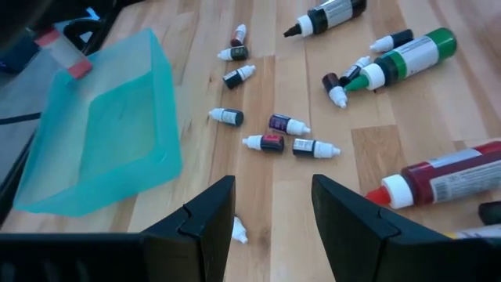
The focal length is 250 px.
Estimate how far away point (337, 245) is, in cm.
8.2
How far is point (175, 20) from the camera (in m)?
0.522
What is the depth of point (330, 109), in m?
0.302
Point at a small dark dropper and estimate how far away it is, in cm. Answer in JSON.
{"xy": [294, 30], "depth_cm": 36.4}
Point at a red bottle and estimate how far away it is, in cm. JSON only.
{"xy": [458, 175], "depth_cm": 19.8}
